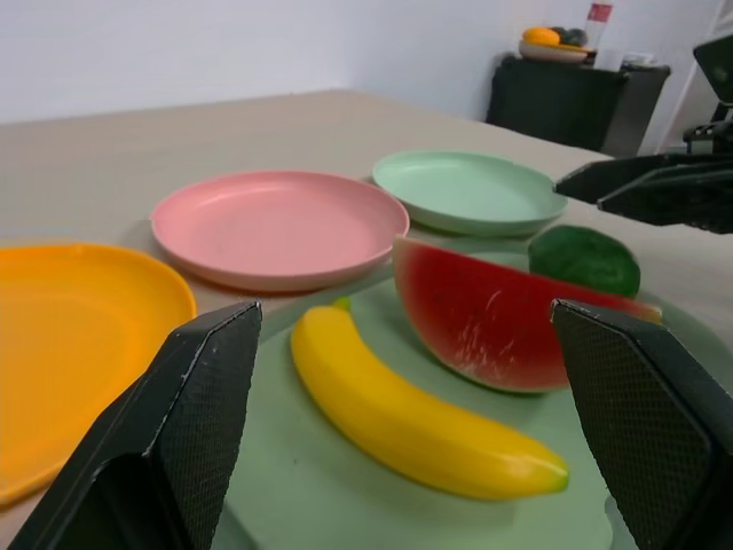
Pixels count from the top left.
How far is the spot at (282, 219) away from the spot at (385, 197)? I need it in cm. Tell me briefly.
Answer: They're about 8.8cm apart.
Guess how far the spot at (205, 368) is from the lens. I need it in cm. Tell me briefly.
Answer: Estimated at 7.1cm.
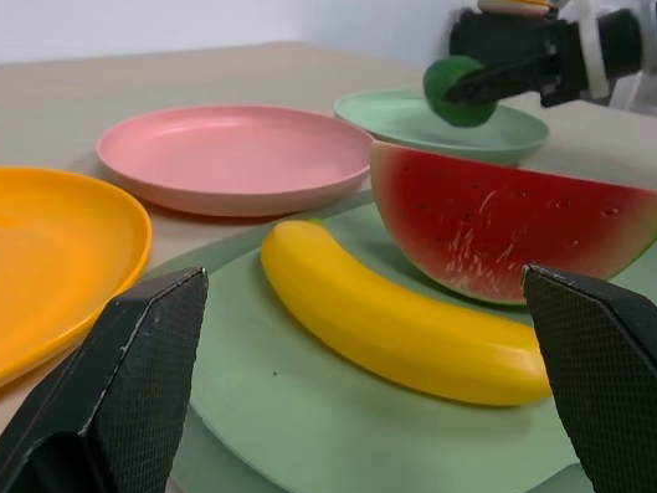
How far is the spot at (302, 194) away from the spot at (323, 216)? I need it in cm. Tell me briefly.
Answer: They're about 2.4cm apart.
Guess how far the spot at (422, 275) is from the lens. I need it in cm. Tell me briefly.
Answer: Estimated at 24.6cm.
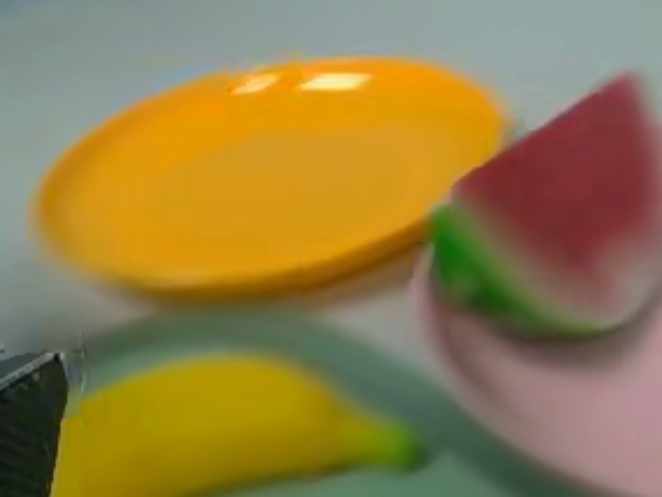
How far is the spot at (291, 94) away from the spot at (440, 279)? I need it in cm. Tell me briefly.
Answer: They're about 22.9cm apart.
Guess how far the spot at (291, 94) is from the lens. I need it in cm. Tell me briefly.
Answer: Estimated at 47.9cm.
